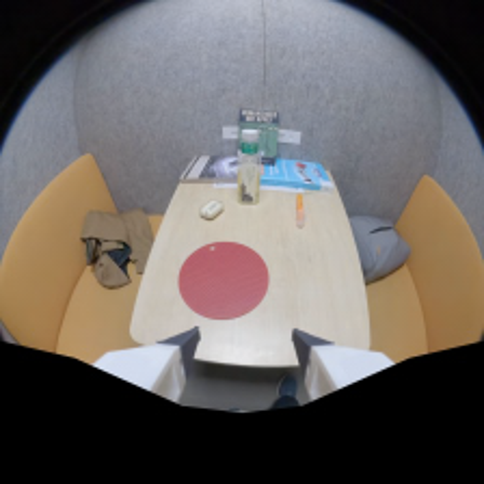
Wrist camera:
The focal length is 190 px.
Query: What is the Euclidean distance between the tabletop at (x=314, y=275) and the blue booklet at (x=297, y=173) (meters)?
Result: About 0.391 m
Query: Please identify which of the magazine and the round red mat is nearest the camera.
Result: The round red mat
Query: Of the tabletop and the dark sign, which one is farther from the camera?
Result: The dark sign
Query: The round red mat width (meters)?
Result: About 0.171 m
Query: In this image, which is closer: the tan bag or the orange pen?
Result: The orange pen
